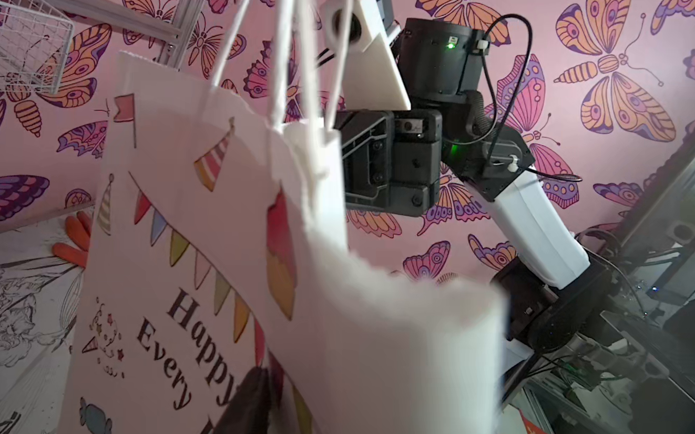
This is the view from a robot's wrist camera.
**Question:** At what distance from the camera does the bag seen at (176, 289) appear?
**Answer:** Approximately 0.123 metres.

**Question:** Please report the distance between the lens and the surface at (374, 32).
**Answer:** Approximately 0.217 metres.

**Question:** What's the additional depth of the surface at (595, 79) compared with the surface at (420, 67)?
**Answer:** Approximately 0.365 metres.

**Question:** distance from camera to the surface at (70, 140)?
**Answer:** Approximately 0.643 metres.

